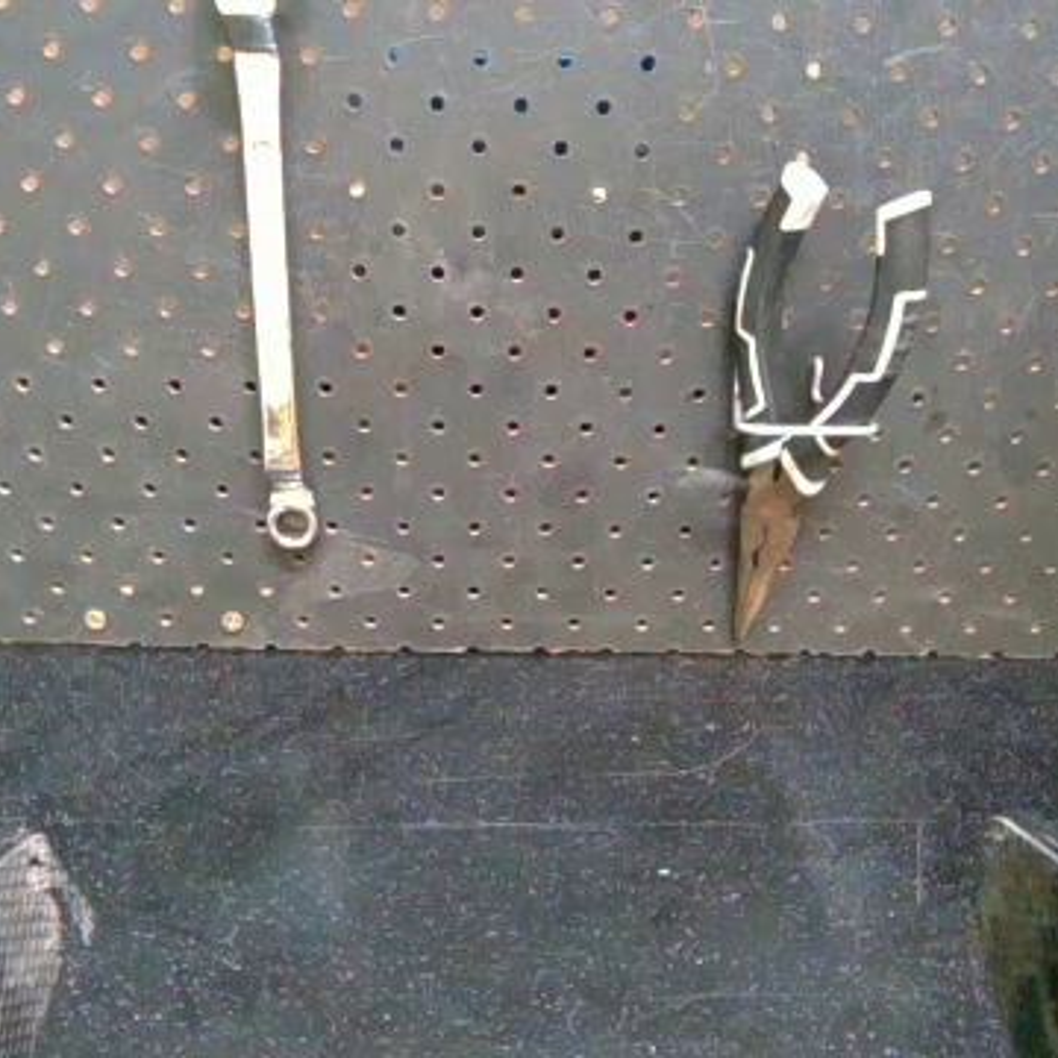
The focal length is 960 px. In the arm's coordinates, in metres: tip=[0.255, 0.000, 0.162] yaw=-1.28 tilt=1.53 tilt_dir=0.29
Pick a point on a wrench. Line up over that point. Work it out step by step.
Wrench: at (251, 72)
Spot straight below the gripper: below the image
Error right in the image: about -0.092 m
Error up in the image: about 0.241 m
Image right, in the arm's axes = (cos(yaw), sin(yaw)) = (cos(-1.28), sin(-1.28)) = (0.287, -0.958)
Image up, in the arm's axes = (-sin(yaw), cos(yaw)) = (0.958, 0.287)
Move = error right * image right + error up * image up = -0.092 * (0.287, -0.958) + 0.241 * (0.958, 0.287) = (0.204, 0.157) m
New position = tip + move = (0.255, 0.000) + (0.204, 0.157) = (0.459, 0.157) m
Distance to move = sqrt(0.204^2 + 0.157^2) = 0.257 m
Already lined up (within 0.02 m)? 0.257 >= 0.02, so no
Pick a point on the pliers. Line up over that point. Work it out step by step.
Pliers: at (803, 409)
Spot straight below the gripper: below the image
Error right in the image: about 0.096 m
Error up in the image: about 0.256 m
Image right, in the arm's axes = (cos(yaw), sin(yaw)) = (cos(-1.28), sin(-1.28)) = (0.287, -0.958)
Image up, in the arm's axes = (-sin(yaw), cos(yaw)) = (0.958, 0.287)
Move = error right * image right + error up * image up = 0.096 * (0.287, -0.958) + 0.256 * (0.958, 0.287) = (0.273, -0.018) m
New position = tip + move = (0.255, 0.000) + (0.273, -0.018) = (0.528, -0.018) m
Distance to move = sqrt(0.273^2 + (-0.018)^2) = 0.274 m
Already lined up (within 0.02 m)? 0.274 >= 0.02, so no
